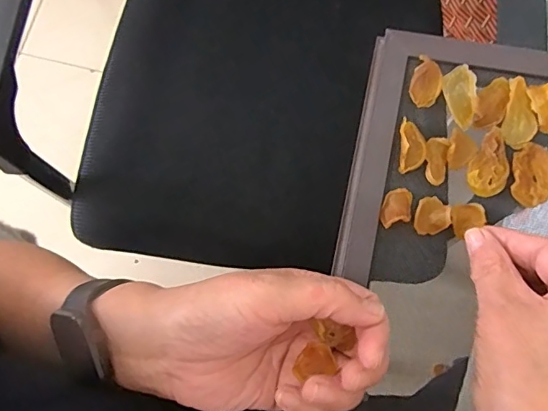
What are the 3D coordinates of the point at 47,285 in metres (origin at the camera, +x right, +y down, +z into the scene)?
(-0.136, 0.048, 0.296)

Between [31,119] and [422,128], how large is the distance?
1159 millimetres

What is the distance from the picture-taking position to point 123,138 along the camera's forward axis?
25.34 inches

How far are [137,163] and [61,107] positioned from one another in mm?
720

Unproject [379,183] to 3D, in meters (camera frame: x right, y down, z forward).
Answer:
(0.065, -0.014, 0.292)

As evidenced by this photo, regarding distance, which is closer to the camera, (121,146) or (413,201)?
(413,201)

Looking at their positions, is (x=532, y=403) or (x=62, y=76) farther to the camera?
(x=62, y=76)

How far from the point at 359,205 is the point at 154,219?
15.51 inches

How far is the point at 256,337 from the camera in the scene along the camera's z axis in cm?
22.7

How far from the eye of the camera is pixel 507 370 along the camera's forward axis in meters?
0.21

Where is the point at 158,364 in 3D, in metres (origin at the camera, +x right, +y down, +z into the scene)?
(-0.057, 0.078, 0.240)

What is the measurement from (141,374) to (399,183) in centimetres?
18.2

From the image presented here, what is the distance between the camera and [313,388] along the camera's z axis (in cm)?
22.2

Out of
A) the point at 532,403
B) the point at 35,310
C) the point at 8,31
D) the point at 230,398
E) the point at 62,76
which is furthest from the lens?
the point at 62,76

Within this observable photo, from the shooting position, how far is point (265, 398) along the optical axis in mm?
253

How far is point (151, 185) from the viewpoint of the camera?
62.7 cm

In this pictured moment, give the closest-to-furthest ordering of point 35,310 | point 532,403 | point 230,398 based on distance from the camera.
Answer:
point 532,403
point 230,398
point 35,310

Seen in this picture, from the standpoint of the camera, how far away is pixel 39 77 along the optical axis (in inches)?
47.18

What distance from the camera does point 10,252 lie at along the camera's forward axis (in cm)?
32.9

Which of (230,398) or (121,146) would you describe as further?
(121,146)

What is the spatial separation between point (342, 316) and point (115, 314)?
0.382 feet

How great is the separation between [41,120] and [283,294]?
1.19 meters

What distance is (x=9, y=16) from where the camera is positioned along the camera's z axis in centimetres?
47.4
